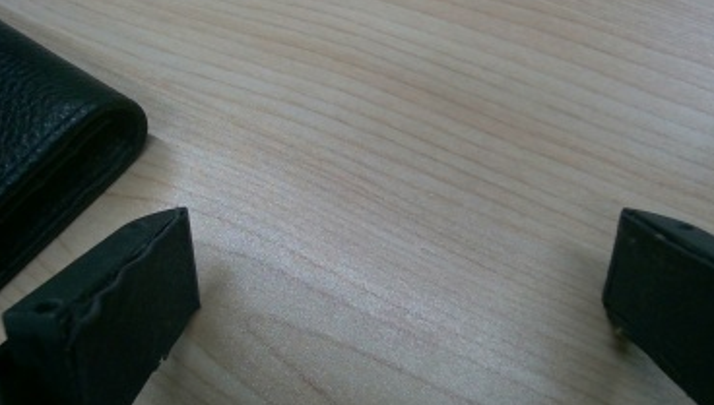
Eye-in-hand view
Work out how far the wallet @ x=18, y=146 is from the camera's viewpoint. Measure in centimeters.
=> Somewhere near 9.6 cm.
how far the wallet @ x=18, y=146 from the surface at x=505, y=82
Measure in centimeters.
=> About 12.6 cm, straight-line.
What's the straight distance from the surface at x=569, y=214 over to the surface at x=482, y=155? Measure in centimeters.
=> 2.6 cm or so.
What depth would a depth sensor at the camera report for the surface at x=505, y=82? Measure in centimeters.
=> 12.3 cm from the camera.
